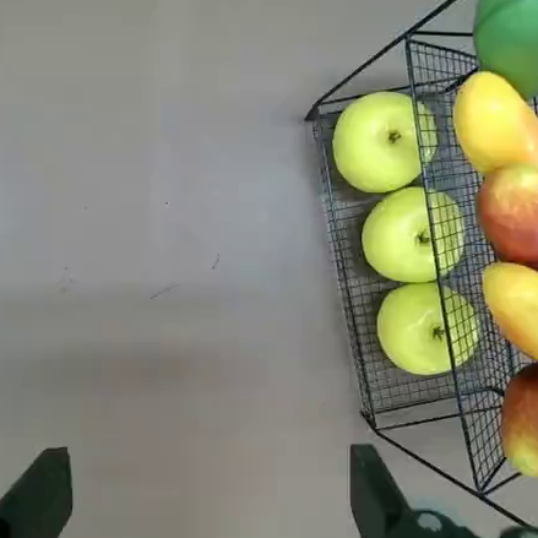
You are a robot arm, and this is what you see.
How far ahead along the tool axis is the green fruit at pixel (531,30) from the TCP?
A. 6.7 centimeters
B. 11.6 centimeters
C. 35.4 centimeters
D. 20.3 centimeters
D.

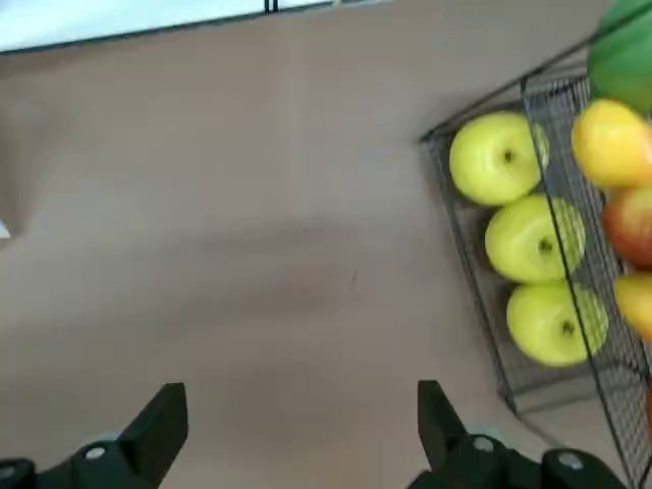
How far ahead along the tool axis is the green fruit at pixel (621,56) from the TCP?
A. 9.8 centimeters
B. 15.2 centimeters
B.

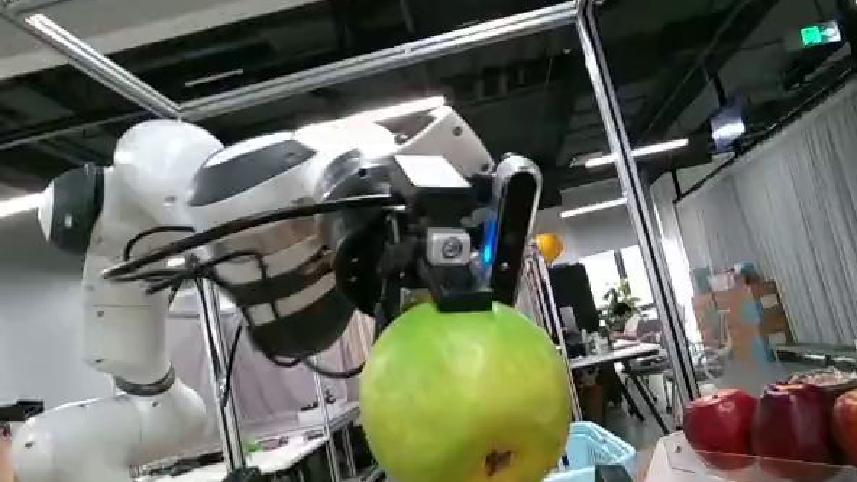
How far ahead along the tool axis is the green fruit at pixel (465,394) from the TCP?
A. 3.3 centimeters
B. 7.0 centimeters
A.

